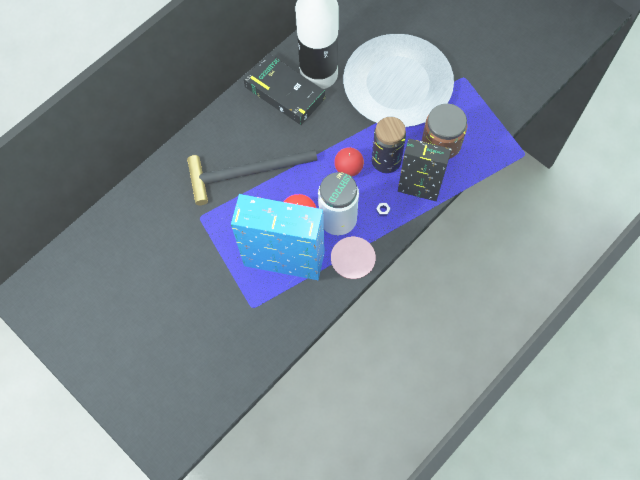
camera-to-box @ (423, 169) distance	1.53 metres
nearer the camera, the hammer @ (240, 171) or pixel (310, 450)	The hammer @ (240, 171)
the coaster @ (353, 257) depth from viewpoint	1.59 metres
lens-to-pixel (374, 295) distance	2.39 metres
